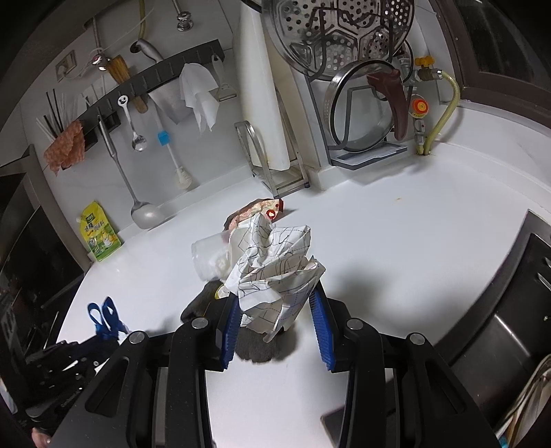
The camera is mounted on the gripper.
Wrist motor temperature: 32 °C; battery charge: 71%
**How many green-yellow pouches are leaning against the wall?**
There is one green-yellow pouch leaning against the wall.

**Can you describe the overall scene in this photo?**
The photo shows a kitchen with a white countertop and utensils hanging from a dark rail on the wall. Black gripper fingers reach in from the bottom edge, near a crumpled white sheet with dark lines on it. There is a dark sink on the right and a yellow gas pipe with a valve near the back wall.

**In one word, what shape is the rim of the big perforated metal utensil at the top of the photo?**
Round

**Determine whether pixel 407,243 or pixel 372,167 is closer to the camera.**
Pixel 407,243

**Find the depth of pixel 114,113.**
39.0 centimetres

**Is the wall rail at 165,81 less than 83 centimetres out from the lens? Return a boolean.**
True

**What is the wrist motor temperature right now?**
The wrist motor temperature is 32 °C.

